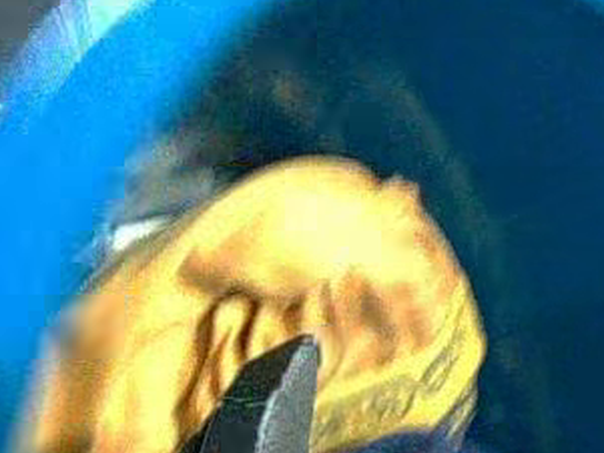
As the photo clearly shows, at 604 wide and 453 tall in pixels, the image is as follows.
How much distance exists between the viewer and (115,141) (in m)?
0.107

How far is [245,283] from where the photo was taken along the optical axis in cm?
20.5

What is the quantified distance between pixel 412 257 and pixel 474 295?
0.086 metres

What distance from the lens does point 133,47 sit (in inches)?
4.51

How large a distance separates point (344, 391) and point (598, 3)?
5.06 inches

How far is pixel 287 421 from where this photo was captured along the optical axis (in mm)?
98

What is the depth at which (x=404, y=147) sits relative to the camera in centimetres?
28.3

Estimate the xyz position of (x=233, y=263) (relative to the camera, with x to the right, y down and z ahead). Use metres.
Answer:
(-0.016, 0.009, 0.203)

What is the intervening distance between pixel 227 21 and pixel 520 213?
198 mm

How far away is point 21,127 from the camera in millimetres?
106

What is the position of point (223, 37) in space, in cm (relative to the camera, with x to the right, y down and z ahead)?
(-1.1, -2.8, 12.4)

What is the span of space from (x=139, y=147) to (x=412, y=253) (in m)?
0.149

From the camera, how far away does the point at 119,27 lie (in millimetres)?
116

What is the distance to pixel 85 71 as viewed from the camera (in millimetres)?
110

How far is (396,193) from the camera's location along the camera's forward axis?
0.248 meters

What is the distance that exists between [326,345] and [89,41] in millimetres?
136

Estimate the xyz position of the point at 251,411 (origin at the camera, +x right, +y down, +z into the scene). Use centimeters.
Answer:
(-0.5, 2.0, 9.0)

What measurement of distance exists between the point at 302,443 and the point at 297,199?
0.391 ft
